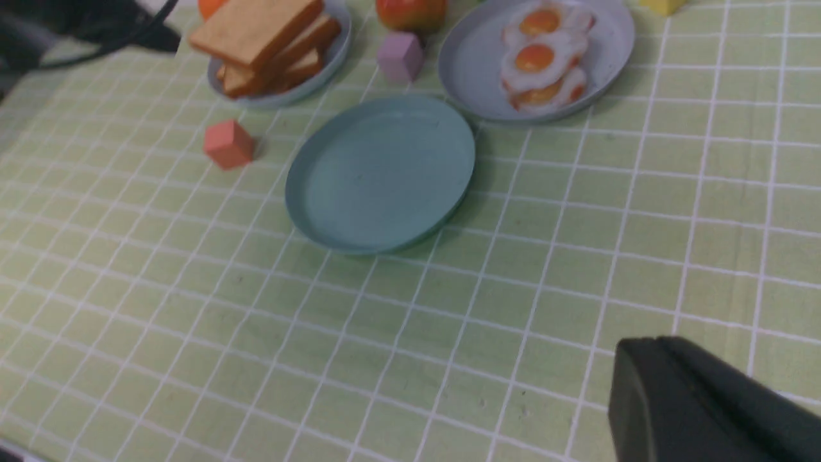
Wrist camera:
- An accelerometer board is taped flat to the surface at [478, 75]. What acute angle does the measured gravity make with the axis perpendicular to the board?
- Approximately 1 deg
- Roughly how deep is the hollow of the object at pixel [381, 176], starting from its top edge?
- Approximately 0.5 inches
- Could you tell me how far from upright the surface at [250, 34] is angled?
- Approximately 89 deg
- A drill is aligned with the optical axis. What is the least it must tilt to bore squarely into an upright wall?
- Approximately 52 deg
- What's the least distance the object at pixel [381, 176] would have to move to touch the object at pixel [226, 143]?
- Approximately 2.7 inches
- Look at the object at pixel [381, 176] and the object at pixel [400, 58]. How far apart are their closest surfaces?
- Approximately 1.4 inches
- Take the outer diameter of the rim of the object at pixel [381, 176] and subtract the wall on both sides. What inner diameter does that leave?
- Approximately 6.9 inches
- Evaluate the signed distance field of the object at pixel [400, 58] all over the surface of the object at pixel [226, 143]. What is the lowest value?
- Approximately 6.2 inches
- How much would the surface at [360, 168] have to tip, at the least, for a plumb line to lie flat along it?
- Approximately 90 deg
